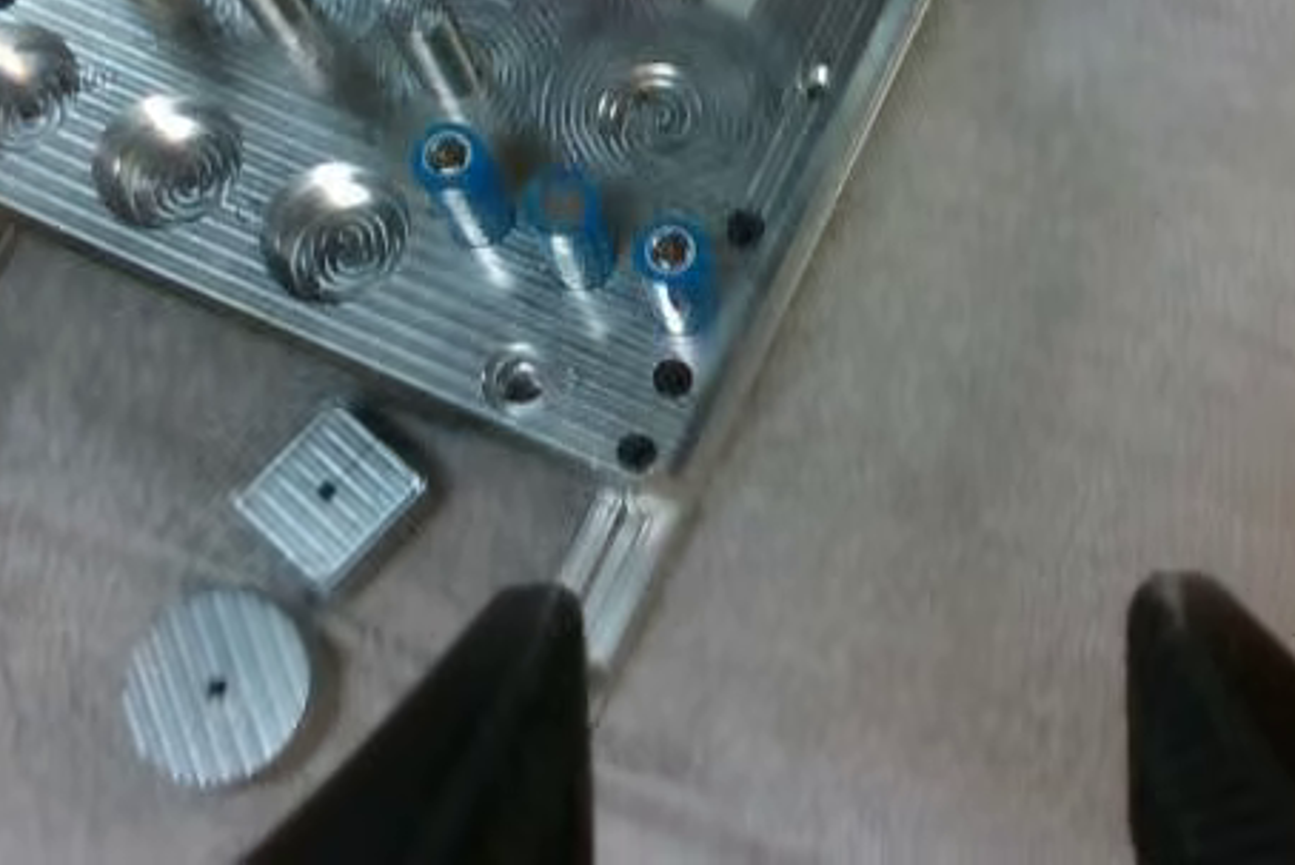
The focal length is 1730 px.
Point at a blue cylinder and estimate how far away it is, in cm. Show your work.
Pixel: (454, 167)
Edge pixels: (434, 206), (495, 163)
Size in pixels = sqrt((495 - 434)**2 + (206 - 163)**2) = 75 px
Physical size ~ 2.0 cm
Depth = focal length * physical size / size in pixels = 1730 * 2.0 / 75 = 46.1 cm
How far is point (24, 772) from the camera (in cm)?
48.5
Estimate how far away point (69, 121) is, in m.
0.488
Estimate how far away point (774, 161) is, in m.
0.481
